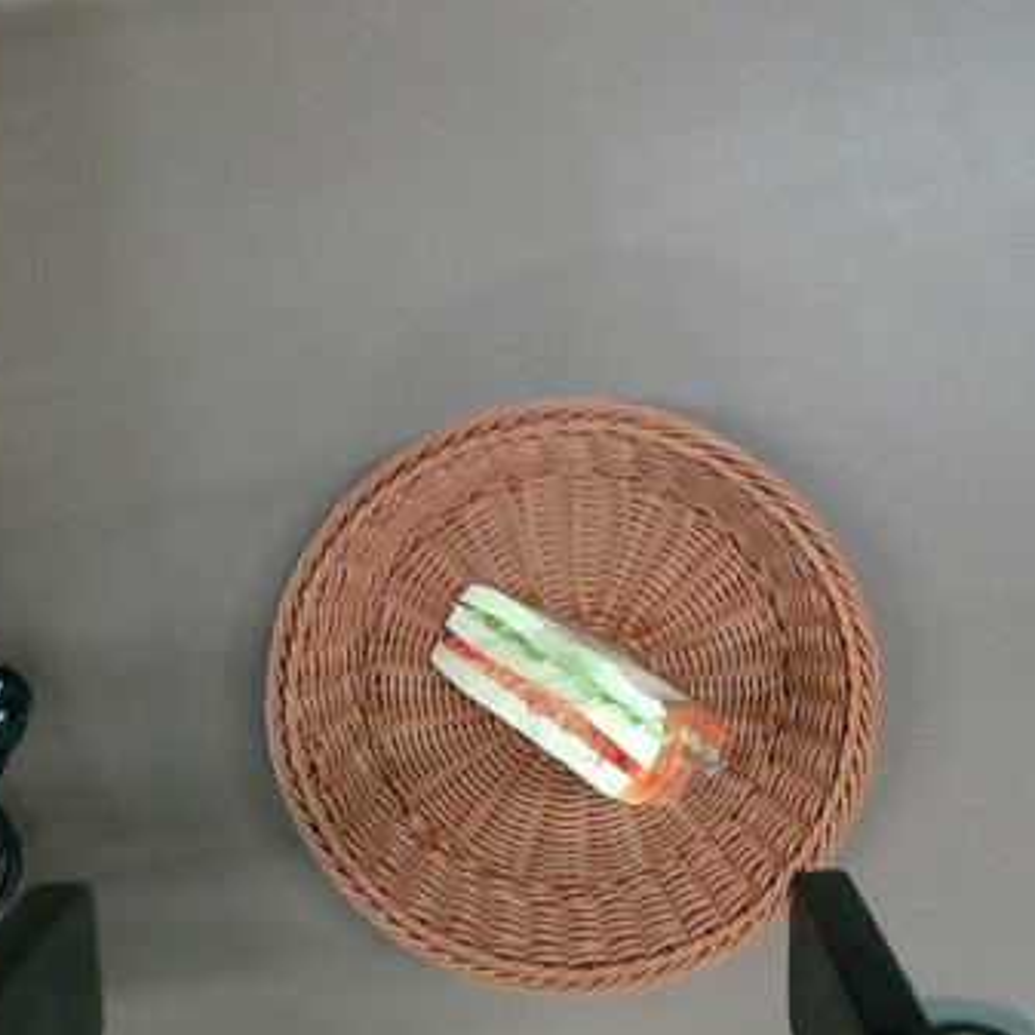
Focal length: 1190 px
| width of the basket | 29.1 cm. |
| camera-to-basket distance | 60.3 cm. |
